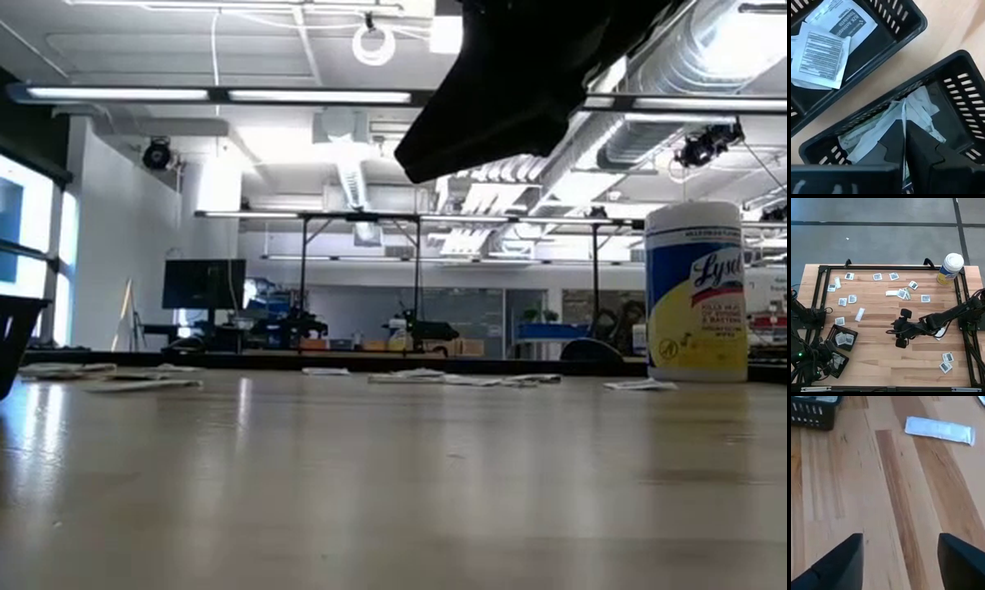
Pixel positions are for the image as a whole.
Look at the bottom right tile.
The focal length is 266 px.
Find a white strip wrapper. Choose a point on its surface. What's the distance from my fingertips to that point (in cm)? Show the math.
Where the fingertips would meet: pixel (905, 542), depth ~ 10.9 cm
White strip wrapper: pixel (938, 429), depth ~ 33.6 cm
Ahead = object depth - fingertip depth = 33.6 - 10.9 = 22.7 cm
Right of the fingertips ~ 6.4 cm
Down from the fingertips ~ -10.5 cm
Total distance = sqrt(ahead**2 + right**2 + down**2) = sqrt(22.7**2 + 6.4**2 + (-10.5)**2) = 25.8 cm
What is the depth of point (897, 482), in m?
0.287
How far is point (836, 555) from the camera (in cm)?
8.3
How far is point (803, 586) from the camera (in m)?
0.064
